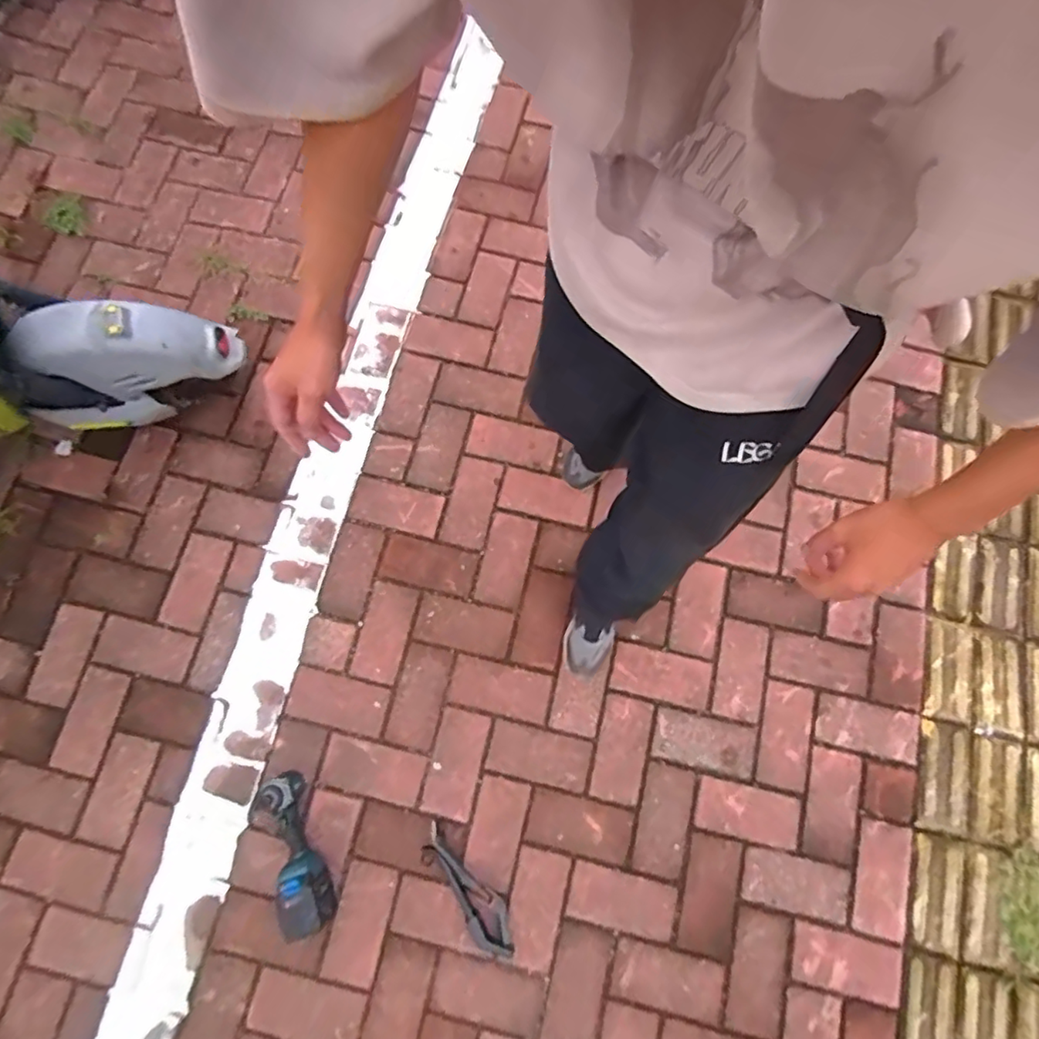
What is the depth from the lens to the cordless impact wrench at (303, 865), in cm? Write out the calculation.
Edge pixels: (277, 774), (312, 935)
True span across the line of sight ≈ 33.7 cm
Apparent span = √((312 - 277)² + (935 - 774)²) = 165 px
Focal length ≈ 580 px
Depth = focal length · true span / apparent span = 580 · 33.7 / 165 = 118.5 cm
